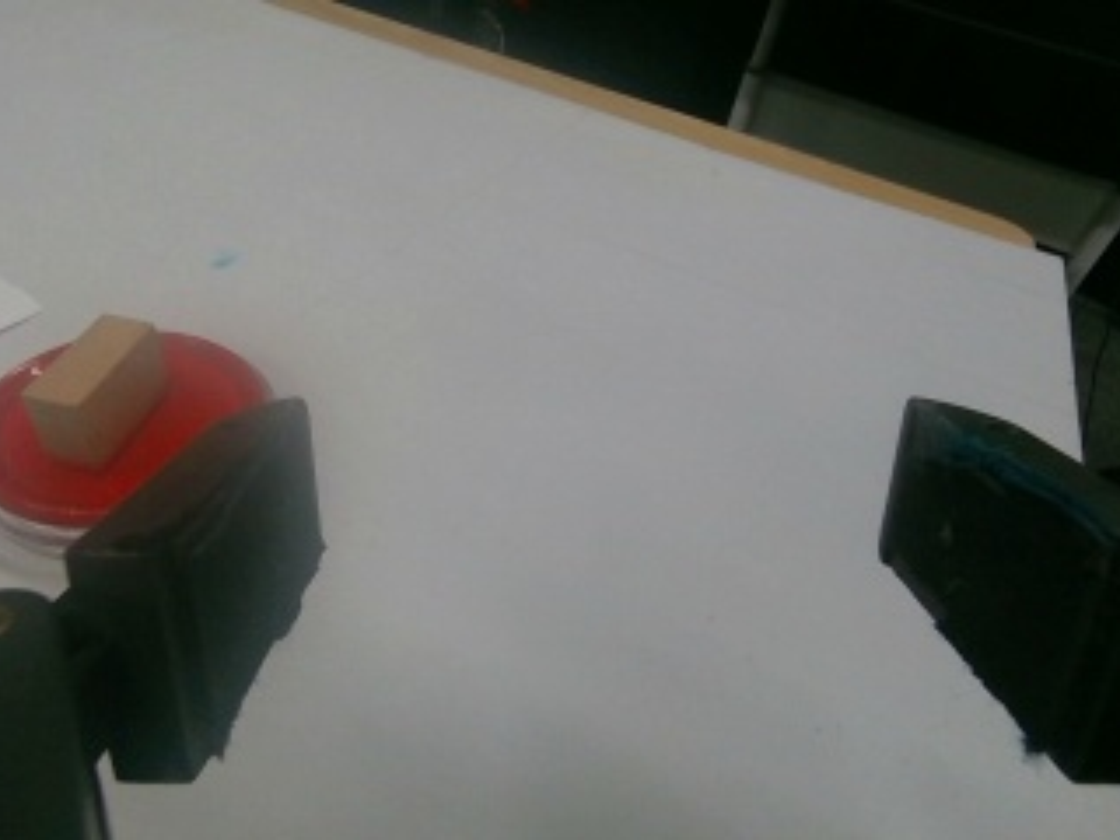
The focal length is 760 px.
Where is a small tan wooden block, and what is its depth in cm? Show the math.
Pixel: (92, 397)
Opposite edges: (44, 447), (155, 335)
Size in the image = sqrt((155 - 44)^2 + (447 - 335)^2) = 158 px
Actual size: about 3.9 cm
Depth = focal length * actual size / size in the image = 760 * 3.9 / 158 = 18.8 cm
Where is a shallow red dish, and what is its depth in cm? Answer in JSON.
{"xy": [61, 495], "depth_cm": 18.8}
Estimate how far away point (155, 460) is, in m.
0.201
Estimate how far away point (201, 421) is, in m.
0.214
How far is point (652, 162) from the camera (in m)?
0.433
